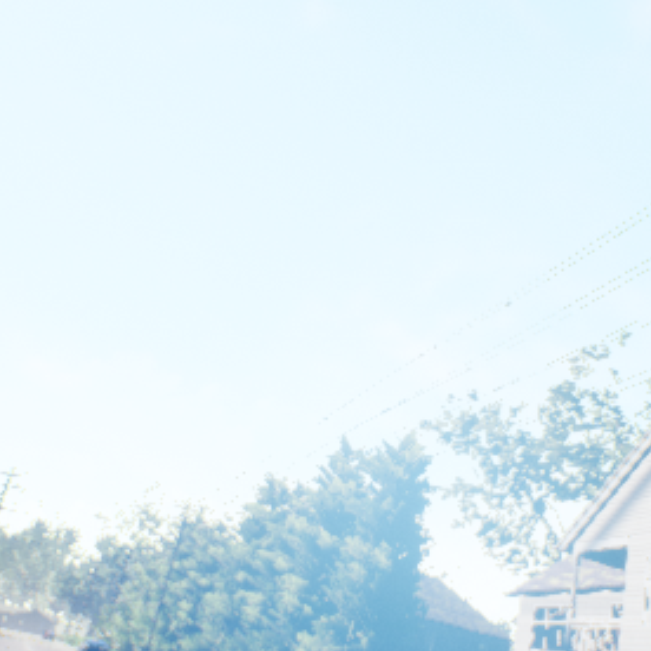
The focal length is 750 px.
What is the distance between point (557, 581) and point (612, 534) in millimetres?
10891

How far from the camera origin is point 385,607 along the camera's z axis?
2467 cm

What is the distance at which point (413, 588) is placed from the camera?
26176mm

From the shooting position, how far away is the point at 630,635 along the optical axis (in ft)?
64.5

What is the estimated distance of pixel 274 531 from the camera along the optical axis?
35.6 m

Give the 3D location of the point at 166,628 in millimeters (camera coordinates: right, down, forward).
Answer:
(-11258, 22096, 52344)

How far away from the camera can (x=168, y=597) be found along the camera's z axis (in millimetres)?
53187

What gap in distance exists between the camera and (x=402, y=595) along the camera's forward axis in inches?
960

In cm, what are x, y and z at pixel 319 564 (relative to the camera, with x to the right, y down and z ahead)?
(-16, 1029, 3068)

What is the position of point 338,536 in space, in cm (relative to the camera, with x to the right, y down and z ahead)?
(63, 910, 3076)

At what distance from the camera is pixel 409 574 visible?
85.2 ft

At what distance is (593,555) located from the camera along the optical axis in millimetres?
23170

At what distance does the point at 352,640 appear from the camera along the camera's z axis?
941 inches
